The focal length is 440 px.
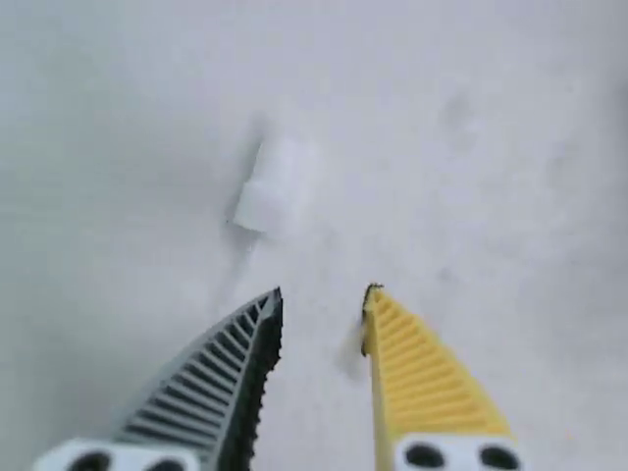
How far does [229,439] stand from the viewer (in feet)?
0.268

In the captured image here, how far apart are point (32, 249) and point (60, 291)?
0.024 metres

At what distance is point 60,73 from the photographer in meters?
0.201

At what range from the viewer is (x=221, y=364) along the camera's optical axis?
0.326 ft

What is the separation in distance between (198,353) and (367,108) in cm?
12.9

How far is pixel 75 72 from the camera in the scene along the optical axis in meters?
0.200

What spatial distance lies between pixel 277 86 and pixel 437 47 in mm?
69

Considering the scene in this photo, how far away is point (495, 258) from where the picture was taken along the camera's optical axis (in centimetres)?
18.7

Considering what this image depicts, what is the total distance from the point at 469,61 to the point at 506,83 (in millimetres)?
18

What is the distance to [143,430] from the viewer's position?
0.082 m

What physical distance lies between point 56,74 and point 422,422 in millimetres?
210

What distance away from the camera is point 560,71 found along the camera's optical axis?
180mm

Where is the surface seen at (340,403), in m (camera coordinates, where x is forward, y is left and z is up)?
(0.198, -0.011, -0.074)

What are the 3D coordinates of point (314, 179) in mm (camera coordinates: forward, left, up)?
(192, 0, 25)

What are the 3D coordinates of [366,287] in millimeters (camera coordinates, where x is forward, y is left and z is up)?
(193, -22, -22)

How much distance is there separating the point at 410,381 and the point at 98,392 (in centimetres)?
17.2

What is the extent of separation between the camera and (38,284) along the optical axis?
0.209m

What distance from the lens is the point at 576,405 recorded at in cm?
18.8
